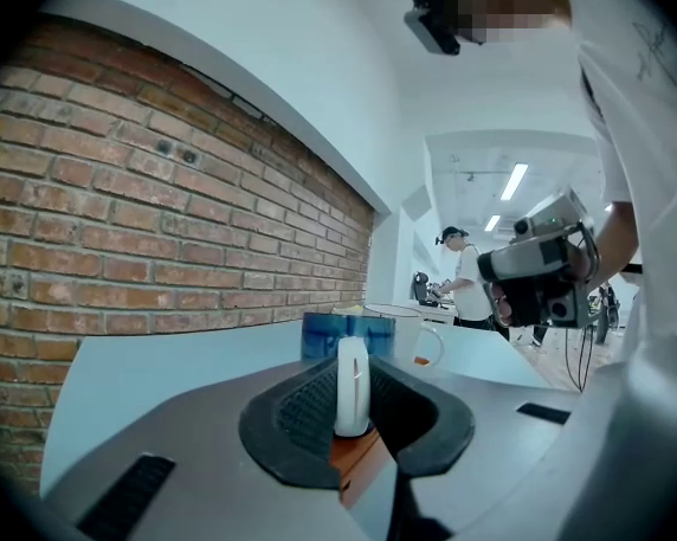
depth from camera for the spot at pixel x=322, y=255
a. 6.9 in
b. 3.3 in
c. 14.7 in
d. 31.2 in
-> d. 31.2 in
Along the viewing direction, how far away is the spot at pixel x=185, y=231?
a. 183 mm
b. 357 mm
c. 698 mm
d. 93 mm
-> b. 357 mm
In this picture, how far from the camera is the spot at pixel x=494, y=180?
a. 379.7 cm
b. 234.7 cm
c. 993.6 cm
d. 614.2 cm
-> b. 234.7 cm
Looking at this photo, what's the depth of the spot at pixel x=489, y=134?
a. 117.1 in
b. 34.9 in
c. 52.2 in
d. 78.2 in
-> b. 34.9 in
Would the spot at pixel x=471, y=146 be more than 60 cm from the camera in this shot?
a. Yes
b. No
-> a. Yes
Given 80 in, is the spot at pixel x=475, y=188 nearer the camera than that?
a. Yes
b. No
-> b. No
